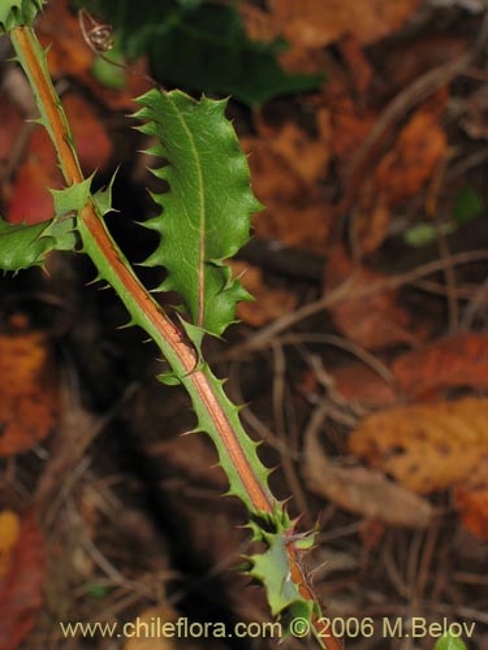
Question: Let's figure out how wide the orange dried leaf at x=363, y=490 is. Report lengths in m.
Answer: 0.014 meters

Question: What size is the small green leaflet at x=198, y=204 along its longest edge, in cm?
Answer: 4.2 centimeters

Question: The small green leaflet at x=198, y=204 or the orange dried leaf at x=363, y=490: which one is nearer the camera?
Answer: the small green leaflet

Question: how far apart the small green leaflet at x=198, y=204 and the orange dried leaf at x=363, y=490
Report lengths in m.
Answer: 0.176 meters

